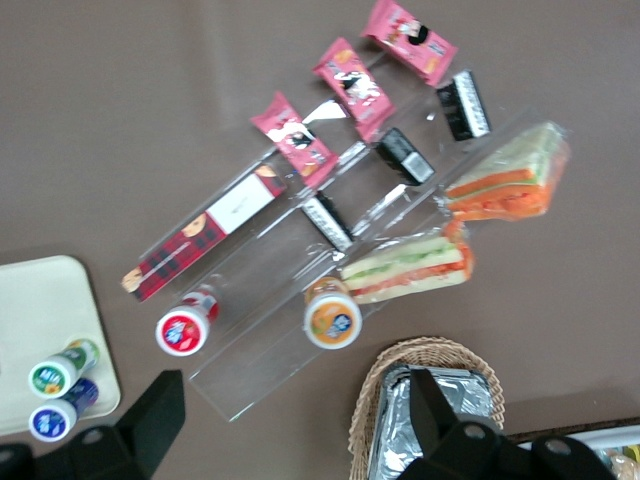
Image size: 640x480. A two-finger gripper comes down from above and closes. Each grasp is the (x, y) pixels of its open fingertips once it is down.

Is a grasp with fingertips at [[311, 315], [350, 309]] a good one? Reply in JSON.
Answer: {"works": false, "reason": "too_narrow"}

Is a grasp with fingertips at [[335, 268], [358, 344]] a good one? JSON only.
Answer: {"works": true}

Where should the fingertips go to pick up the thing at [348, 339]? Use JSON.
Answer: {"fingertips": [[295, 320], [366, 305]]}

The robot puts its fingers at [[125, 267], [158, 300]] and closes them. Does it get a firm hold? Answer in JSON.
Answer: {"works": false, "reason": "off_balance"}

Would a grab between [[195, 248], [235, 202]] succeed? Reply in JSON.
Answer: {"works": false, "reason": "too_narrow"}

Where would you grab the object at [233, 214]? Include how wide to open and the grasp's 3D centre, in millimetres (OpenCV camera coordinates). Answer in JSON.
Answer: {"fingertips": [[192, 213], [223, 249]], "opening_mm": 61, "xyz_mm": [-152, -12, 505]}

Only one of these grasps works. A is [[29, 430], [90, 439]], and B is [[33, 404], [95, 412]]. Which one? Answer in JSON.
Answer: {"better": "B", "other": "slips"}

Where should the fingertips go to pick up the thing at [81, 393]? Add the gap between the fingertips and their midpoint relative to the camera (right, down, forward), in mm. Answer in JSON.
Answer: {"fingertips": [[34, 397], [96, 408]], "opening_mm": 87, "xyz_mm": [-378, 238, 558]}

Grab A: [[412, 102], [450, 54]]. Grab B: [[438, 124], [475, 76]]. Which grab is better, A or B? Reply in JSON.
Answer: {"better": "B", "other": "slips"}

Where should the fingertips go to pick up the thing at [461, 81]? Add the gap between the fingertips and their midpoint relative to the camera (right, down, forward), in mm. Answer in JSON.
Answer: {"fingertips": [[453, 73], [474, 141]], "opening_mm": 86, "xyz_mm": [170, -162, 467]}

